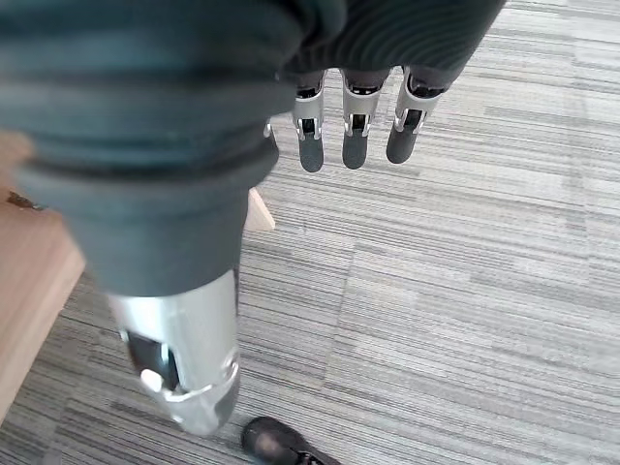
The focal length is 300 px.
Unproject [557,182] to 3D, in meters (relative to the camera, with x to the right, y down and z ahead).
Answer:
(0.476, -0.119, 0.558)

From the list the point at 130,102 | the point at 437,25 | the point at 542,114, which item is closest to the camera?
the point at 130,102

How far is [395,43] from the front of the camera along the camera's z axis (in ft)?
0.225

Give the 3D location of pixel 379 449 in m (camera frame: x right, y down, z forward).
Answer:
(0.123, 0.296, 0.453)

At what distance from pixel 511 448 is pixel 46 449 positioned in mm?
715

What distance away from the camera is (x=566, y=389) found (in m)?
0.455

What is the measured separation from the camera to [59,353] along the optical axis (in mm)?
536

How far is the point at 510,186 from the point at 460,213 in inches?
4.28

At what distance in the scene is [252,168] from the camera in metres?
0.056

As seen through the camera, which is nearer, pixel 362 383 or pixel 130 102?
pixel 130 102

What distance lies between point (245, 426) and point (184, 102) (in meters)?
0.525

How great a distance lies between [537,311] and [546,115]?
39.9 centimetres

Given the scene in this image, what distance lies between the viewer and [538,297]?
49.8 cm

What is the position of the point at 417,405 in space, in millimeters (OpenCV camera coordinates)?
(184, 239, 467)

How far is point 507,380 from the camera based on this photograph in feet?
1.530

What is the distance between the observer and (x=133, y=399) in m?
0.501

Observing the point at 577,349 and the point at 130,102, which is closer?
the point at 130,102

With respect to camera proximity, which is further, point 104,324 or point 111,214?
point 104,324

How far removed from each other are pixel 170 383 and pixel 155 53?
2.46 inches

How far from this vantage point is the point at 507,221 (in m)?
0.542

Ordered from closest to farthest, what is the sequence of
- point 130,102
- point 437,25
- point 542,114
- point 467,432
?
1. point 130,102
2. point 437,25
3. point 467,432
4. point 542,114

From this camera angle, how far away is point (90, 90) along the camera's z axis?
0.131 ft

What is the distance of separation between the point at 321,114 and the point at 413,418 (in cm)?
47.5
